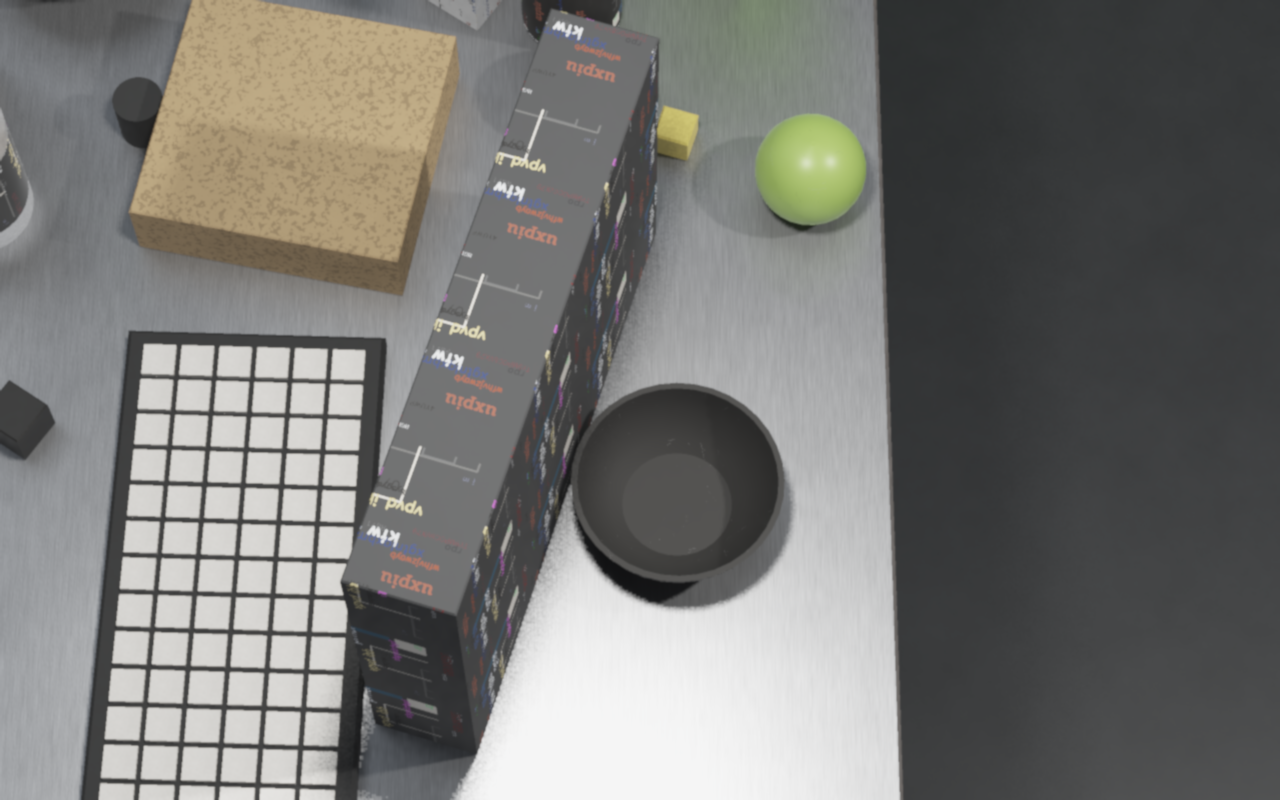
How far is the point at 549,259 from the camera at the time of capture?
4.591 ft

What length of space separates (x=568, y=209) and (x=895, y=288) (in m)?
1.049

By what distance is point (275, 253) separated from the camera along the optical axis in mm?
1601

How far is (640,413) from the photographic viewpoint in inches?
61.70

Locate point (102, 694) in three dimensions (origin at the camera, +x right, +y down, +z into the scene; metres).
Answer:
(-0.258, 0.141, 1.519)

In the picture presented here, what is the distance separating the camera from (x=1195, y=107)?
2.495 meters

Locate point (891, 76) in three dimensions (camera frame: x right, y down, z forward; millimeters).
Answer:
(199, -256, 2505)

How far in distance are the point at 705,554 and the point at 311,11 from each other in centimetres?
35.2

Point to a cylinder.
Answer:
(137, 109)

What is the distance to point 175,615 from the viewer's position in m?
1.532

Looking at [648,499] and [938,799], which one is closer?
[648,499]

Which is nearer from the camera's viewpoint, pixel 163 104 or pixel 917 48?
pixel 163 104

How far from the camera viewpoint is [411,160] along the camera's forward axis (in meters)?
1.602

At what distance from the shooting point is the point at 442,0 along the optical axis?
1673 millimetres

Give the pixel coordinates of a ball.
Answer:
(810, 169)

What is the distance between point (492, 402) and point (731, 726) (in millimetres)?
246

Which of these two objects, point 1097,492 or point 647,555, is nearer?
point 647,555

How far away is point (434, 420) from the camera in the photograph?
1369 millimetres

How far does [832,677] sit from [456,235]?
0.304 metres
